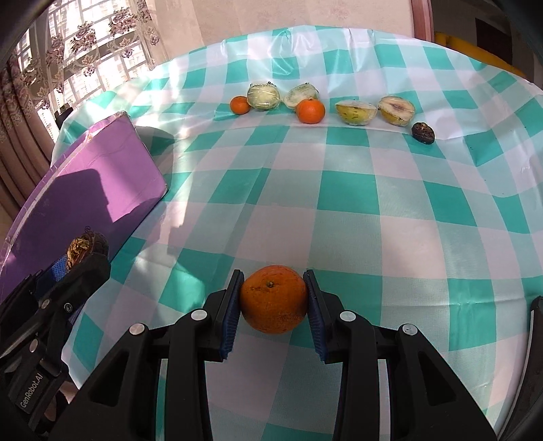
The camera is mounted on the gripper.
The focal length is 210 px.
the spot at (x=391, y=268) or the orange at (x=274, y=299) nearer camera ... the orange at (x=274, y=299)
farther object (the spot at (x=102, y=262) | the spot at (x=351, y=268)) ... the spot at (x=351, y=268)
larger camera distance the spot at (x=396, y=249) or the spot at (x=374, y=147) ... the spot at (x=374, y=147)
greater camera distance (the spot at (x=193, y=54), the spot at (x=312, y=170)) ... the spot at (x=193, y=54)
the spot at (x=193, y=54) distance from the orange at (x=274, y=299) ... 56.5 cm
